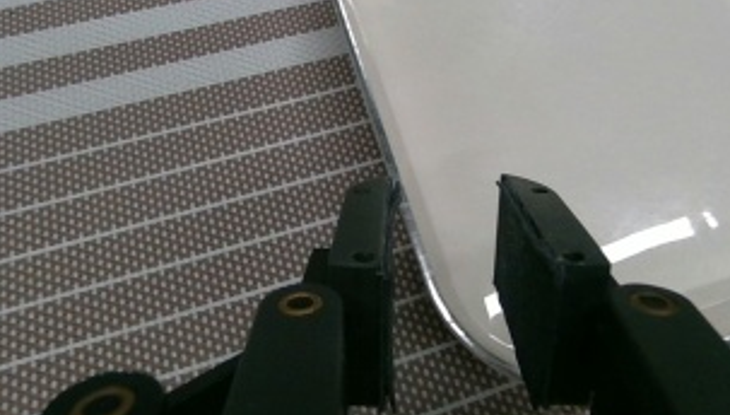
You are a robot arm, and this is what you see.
1. How far is the surface at 492,97 from where the picture was taken? No need to be exact. Say it as you would aloud.
six inches
2. Depth reading at the surface at 283,208? No need to be exact. Say it as you would aloud.
five inches
3. Is the surface at 574,189 nearer to the camera than the surface at 586,37, or the other way round?
the surface at 574,189
4. what is distance of the surface at 307,85 to the camera
No need to be exact. Say it as you would aloud.
six inches
5. In terms of distance from the camera, does the surface at 285,324 exceed the surface at 152,170? Reply YES or NO.
NO
6. Tell me how far it is between the surface at 586,37 and the surface at 574,189. No need to be exact. Say it as you would aloud.
two inches
